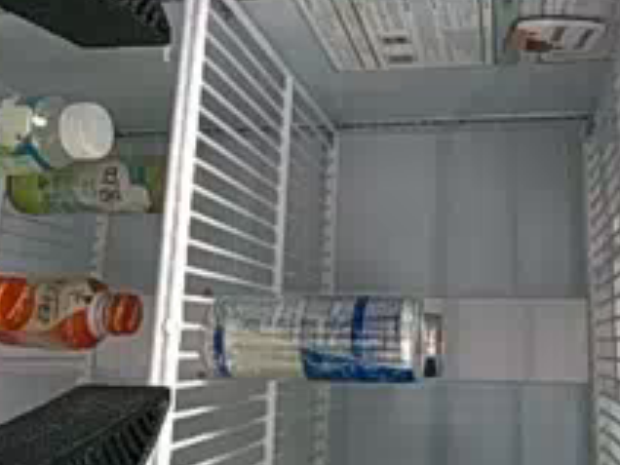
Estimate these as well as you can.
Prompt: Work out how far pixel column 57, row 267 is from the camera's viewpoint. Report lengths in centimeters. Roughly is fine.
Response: about 74 cm

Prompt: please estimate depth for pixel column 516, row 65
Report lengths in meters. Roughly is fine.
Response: about 0.53 m

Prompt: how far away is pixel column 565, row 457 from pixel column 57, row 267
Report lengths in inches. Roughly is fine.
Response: about 23 in

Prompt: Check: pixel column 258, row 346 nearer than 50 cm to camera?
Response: yep

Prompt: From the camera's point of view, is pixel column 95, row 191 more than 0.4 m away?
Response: yep

